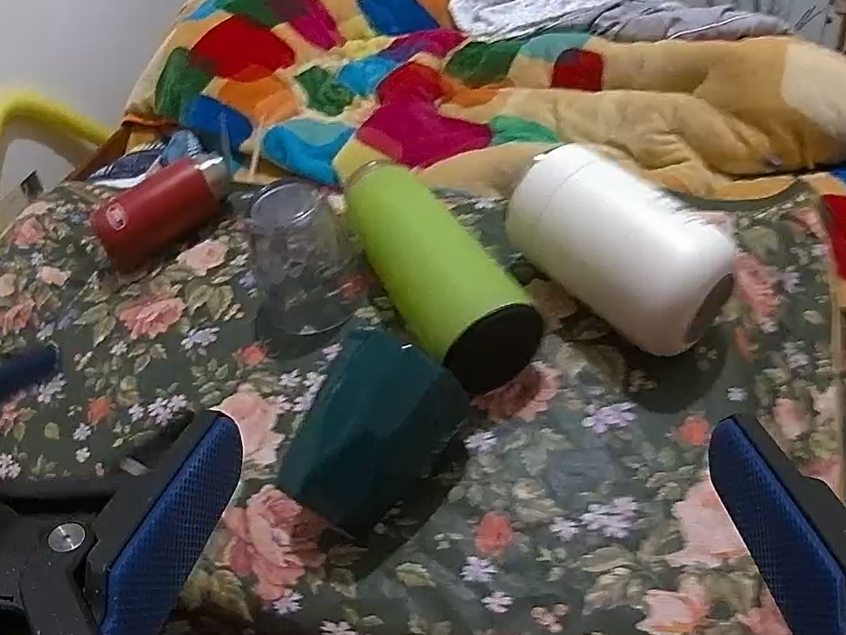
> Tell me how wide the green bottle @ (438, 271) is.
The width of the green bottle @ (438, 271) is 64mm.
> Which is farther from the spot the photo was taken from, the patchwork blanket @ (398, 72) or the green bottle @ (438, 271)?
Of the patchwork blanket and the green bottle @ (438, 271), the one sitting further away is the patchwork blanket.
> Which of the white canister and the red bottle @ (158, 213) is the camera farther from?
Checking the white canister against the red bottle @ (158, 213), the farther from the camera turns out to be the red bottle.
